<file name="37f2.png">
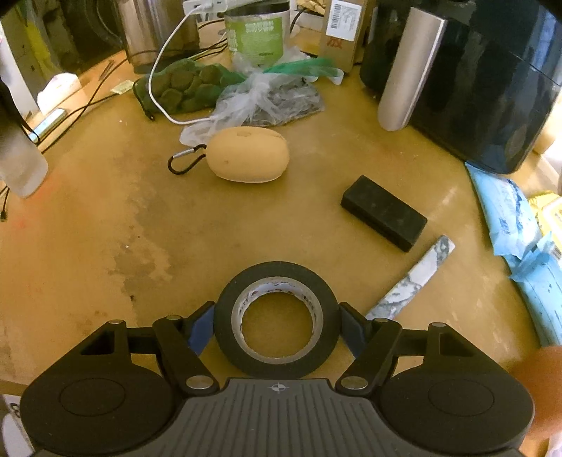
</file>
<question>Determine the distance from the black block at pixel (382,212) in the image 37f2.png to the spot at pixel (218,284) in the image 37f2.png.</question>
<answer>13.4 cm or so.</answer>
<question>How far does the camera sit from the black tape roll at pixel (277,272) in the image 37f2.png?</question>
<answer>That's 14.5 cm.</answer>
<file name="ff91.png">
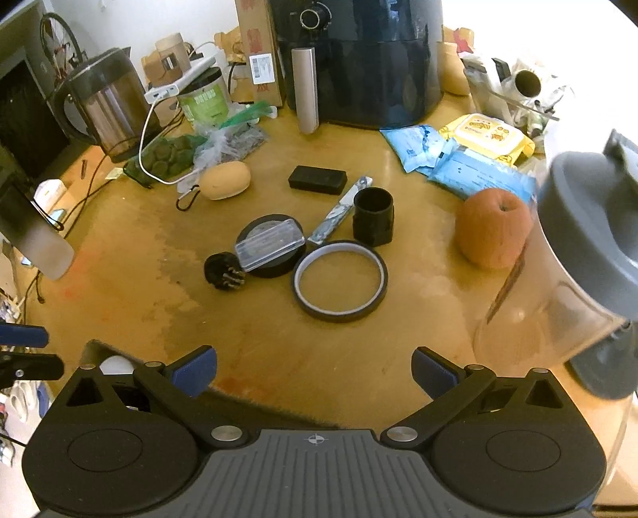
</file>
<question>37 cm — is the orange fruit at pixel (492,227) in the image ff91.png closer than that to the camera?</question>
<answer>Yes</answer>
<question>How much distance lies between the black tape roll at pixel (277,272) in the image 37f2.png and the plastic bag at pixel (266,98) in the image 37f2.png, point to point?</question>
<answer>Approximately 21.1 cm.</answer>
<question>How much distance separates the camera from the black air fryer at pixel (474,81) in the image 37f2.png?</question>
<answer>It's roughly 16.5 cm from the lens.</answer>
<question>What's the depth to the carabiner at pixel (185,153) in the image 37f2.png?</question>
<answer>That's 22.5 cm.</answer>
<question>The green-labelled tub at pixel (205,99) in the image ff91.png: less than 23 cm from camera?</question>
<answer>No</answer>
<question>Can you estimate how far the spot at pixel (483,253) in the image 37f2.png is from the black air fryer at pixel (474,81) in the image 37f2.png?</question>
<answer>approx 16.9 cm</answer>
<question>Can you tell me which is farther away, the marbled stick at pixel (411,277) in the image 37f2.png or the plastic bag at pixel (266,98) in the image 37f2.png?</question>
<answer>Farther: the plastic bag</answer>
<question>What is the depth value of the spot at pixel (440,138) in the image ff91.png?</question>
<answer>Maybe 35.7 cm.</answer>
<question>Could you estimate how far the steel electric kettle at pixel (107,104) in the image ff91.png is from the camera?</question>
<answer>It's roughly 44.8 cm from the lens.</answer>
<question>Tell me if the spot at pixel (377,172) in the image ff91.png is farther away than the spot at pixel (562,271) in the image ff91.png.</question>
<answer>Yes</answer>
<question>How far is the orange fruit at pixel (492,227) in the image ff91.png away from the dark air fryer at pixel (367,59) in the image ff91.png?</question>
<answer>My estimate is 28.4 cm.</answer>
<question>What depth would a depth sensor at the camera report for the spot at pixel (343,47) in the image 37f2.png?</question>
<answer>Roughly 28.8 cm.</answer>
